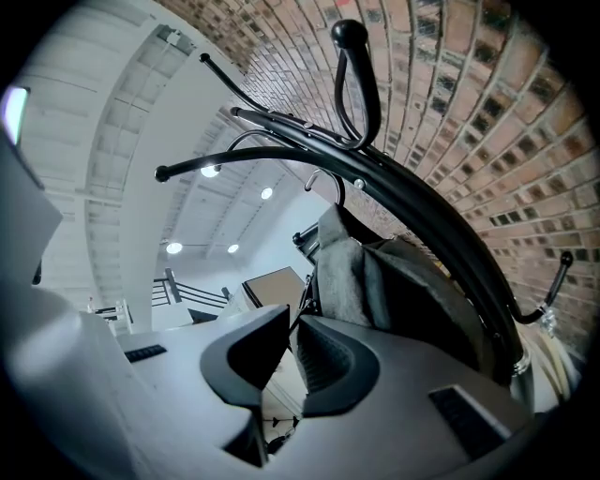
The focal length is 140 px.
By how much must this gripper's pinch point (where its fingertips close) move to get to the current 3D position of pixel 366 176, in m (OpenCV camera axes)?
(0.075, -0.116, 0.021)

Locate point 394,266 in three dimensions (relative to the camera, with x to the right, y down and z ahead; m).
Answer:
(0.063, 0.018, 0.082)

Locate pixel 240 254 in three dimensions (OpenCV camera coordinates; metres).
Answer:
(-2.420, 0.660, 5.700)

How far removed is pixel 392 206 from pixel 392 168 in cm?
4.3

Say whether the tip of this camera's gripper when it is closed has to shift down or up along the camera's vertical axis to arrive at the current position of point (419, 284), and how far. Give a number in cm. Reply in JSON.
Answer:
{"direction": "up", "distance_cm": 2.3}

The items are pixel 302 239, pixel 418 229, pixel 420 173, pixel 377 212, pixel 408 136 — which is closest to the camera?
pixel 418 229

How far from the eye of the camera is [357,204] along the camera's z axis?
2152 millimetres

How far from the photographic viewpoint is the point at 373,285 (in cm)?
7.6

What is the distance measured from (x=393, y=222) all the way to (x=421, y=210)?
169.4 cm

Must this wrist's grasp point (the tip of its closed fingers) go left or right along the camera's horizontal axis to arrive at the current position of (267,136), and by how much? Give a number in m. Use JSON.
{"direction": "left", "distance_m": 0.045}

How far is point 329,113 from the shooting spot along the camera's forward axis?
2.033 ft

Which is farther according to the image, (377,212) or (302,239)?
(377,212)

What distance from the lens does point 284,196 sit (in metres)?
5.299

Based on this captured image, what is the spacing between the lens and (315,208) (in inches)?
191.31

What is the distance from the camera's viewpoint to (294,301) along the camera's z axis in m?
1.569

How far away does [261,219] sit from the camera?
5595 millimetres

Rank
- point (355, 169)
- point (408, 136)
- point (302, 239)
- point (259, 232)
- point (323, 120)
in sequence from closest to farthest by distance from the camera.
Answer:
point (355, 169), point (302, 239), point (408, 136), point (323, 120), point (259, 232)

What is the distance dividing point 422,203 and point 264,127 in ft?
0.846

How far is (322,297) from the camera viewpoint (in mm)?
116

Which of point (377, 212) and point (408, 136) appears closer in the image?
point (408, 136)

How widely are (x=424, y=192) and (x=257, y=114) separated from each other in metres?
0.288

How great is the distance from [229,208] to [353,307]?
207.95 inches

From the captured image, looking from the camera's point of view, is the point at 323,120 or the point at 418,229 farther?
the point at 323,120

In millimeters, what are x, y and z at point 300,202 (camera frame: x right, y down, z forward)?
(87, -1350, 5090)

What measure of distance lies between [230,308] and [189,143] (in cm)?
407.7

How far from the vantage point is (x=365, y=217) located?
2.454 metres

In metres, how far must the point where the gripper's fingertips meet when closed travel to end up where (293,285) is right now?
1.799
